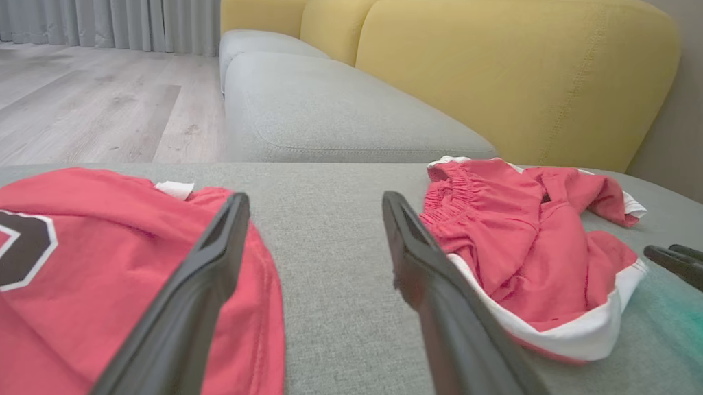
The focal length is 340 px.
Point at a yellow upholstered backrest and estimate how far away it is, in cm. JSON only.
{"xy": [544, 65], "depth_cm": 67.9}
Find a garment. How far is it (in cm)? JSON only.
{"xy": [93, 236], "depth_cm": 17.2}
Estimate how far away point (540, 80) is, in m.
0.69
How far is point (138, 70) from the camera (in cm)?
237.4
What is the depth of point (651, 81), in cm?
65.2
